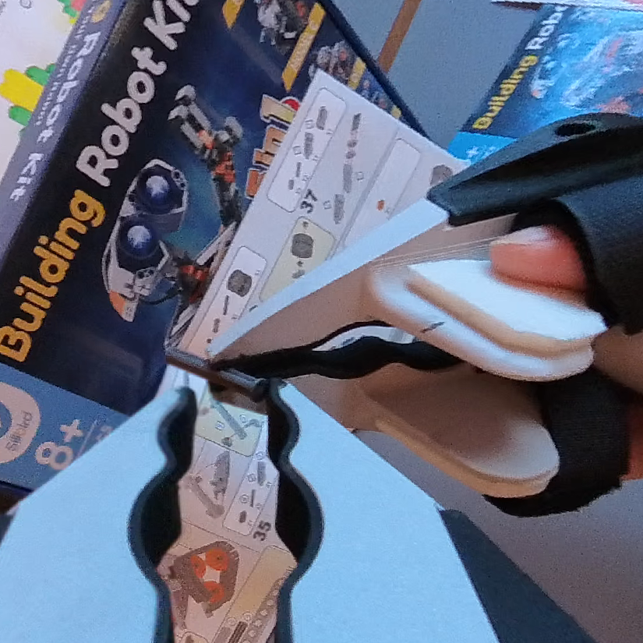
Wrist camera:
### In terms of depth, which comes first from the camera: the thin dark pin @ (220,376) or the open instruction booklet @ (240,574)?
The thin dark pin.

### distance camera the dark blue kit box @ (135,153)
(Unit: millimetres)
About 326 mm.

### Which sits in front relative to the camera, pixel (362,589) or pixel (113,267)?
Pixel (362,589).

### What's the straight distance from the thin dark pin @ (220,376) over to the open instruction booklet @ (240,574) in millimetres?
About 251 mm.

